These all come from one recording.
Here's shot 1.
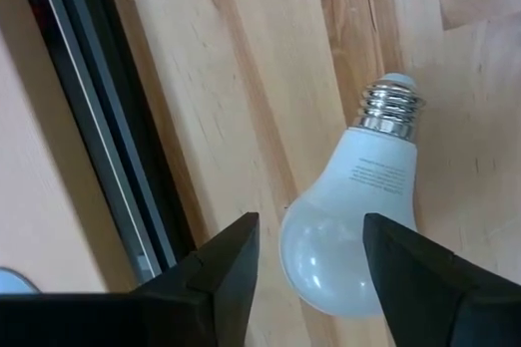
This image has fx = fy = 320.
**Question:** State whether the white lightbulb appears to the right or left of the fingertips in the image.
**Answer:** right

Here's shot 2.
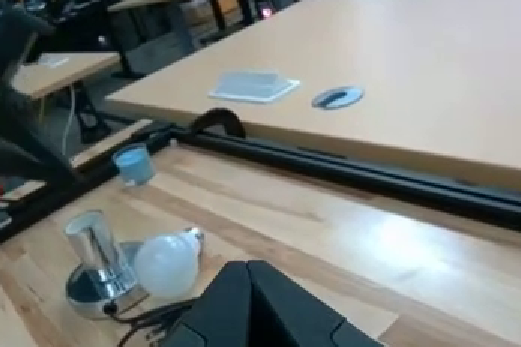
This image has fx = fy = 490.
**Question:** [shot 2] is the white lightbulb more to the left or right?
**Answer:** left

